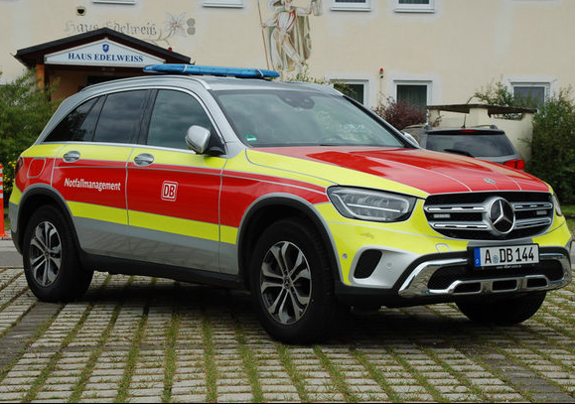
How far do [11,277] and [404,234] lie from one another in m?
5.39

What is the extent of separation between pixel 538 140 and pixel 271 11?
8.17 meters

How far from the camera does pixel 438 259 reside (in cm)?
500

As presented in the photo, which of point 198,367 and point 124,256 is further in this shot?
point 124,256

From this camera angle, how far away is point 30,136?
1902 centimetres

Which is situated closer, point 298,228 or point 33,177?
point 298,228

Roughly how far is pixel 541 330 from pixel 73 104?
174 inches

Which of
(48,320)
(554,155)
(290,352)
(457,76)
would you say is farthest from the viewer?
(457,76)

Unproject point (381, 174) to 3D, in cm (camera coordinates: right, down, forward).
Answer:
(57, -17, 522)

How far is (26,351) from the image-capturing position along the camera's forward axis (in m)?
5.37

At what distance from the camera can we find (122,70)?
2291cm

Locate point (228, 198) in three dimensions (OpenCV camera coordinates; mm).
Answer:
(-392, -27, 5804)

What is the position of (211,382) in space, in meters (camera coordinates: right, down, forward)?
(-0.40, 0.94, 4.53)

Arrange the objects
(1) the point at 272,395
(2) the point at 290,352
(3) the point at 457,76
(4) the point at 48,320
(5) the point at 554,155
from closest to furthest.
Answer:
(1) the point at 272,395, (2) the point at 290,352, (4) the point at 48,320, (5) the point at 554,155, (3) the point at 457,76

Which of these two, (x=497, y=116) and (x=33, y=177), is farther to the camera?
(x=497, y=116)

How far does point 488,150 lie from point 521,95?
10719 millimetres

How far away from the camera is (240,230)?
5728 mm

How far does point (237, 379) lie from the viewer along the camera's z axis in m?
4.59

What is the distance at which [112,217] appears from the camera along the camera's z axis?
22.3 feet

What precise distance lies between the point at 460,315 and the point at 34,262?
367cm

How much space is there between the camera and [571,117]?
20930 millimetres

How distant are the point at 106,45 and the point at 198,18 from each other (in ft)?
10.9

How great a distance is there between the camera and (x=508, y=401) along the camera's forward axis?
4174mm
